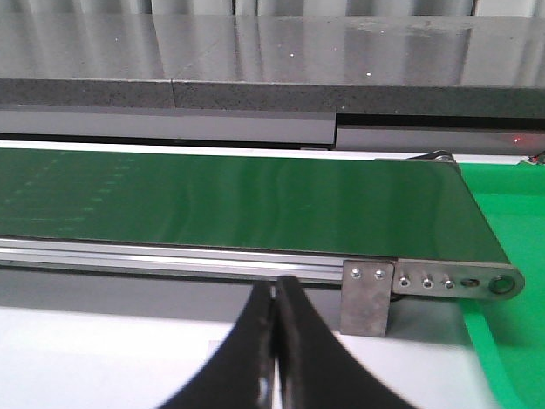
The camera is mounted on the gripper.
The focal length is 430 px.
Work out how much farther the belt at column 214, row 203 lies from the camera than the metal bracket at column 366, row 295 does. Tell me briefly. It's 5.4 centimeters farther away.
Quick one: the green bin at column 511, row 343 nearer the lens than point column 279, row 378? Nope
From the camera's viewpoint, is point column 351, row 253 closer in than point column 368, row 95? Yep
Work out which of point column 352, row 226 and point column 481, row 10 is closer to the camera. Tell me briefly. point column 352, row 226
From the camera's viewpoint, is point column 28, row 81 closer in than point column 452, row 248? Nope
